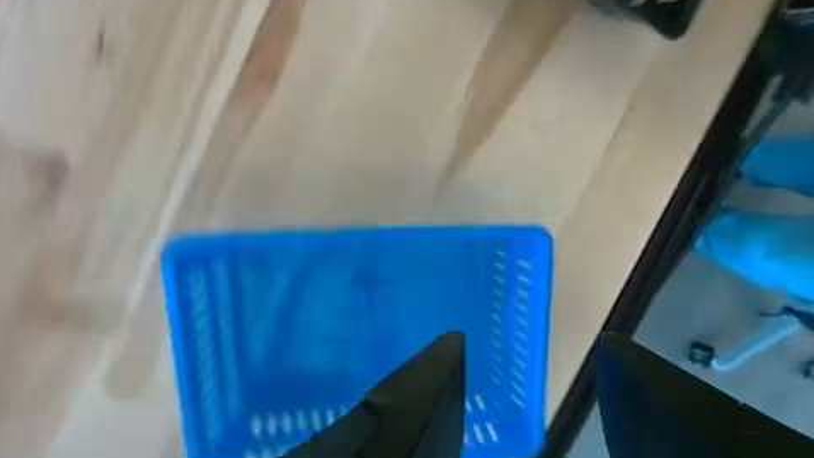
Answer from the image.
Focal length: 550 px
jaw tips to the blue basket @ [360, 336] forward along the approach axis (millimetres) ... 157
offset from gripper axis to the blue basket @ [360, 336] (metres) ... 0.078 left, 0.076 down
